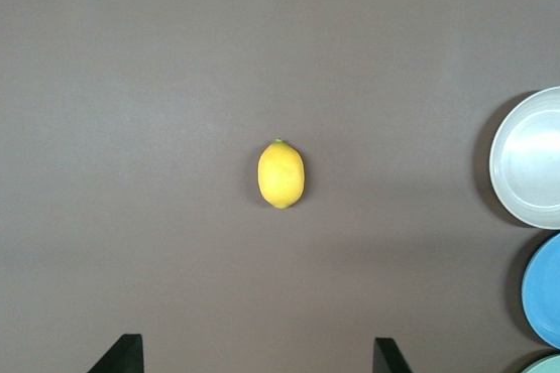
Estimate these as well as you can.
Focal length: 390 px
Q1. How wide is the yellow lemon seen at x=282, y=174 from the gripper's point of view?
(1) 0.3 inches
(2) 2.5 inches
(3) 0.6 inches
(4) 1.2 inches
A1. 2

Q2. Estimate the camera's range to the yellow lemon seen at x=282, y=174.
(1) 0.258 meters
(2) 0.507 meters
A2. 2

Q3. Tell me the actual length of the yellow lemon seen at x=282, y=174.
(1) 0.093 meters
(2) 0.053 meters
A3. 1

